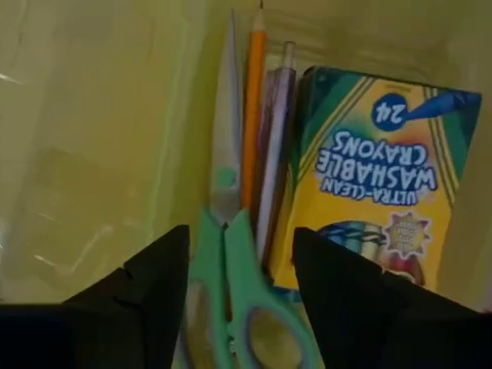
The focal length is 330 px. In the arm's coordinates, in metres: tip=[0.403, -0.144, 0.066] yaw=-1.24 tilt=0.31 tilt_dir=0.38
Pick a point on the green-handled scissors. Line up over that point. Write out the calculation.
Green-handled scissors: pixel (230, 278)
Where the gripper would land: (240, 224)
Error right in the image ≈ -0.005 m
Error up in the image ≈ -0.026 m
Image right, in the arm's axes = (cos(yaw), sin(yaw)) = (cos(-1.24), sin(-1.24)) = (0.325, -0.946)
Image up, in the arm's axes = (-sin(yaw), cos(yaw)) = (0.946, 0.325)
Move = error right × image right + error up × image up = -0.005 × (0.325, -0.946) + (-0.026) × (0.946, 0.325) = (-0.026, -0.004) m
Target = tip + move = (0.403, -0.144) + (-0.026, -0.004) = (0.377, -0.148) m
Distance to move = √((-0.026)² + (-0.004)²) = 0.026 m
Lined up before moving (within 0.02 m)? 0.026 ≥ 0.02, so no
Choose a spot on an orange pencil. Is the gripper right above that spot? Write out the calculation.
Orange pencil: pixel (253, 113)
Where the gripper would land: (240, 224)
Error right in the image ≈ 0.006 m
Error up in the image ≈ 0.053 m
Image right, in the arm's axes = (cos(yaw), sin(yaw)) = (cos(-1.24), sin(-1.24)) = (0.325, -0.946)
Image up, in the arm's axes = (-sin(yaw), cos(yaw)) = (0.946, 0.325)
Move = error right × image right + error up × image up = 0.006 × (0.325, -0.946) + 0.053 × (0.946, 0.325) = (0.052, 0.012) m
Target = tip + move = (0.403, -0.144) + (0.052, 0.012) = (0.455, -0.132) m
Distance to move = √(0.052² + 0.012²) = 0.053 m
Lined up (within 0.02 m)? 0.053 ≥ 0.02, so no
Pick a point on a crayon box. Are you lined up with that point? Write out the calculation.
Crayon box: pixel (378, 175)
Where the gripper would land: (240, 224)
Error right in the image ≈ 0.059 m
Error up in the image ≈ 0.023 m
Image right, in the arm's axes = (cos(yaw), sin(yaw)) = (cos(-1.24), sin(-1.24)) = (0.325, -0.946)
Image up, in the arm's axes = (-sin(yaw), cos(yaw)) = (0.946, 0.325)
Move = error right × image right + error up × image up = 0.059 × (0.325, -0.946) + 0.023 × (0.946, 0.325) = (0.041, -0.048) m
Target = tip + move = (0.403, -0.144) + (0.041, -0.048) = (0.444, -0.192) m
Distance to move = √(0.041² + (-0.048)²) = 0.063 m
Lined up (within 0.02 m)? 0.063 ≥ 0.02, so no
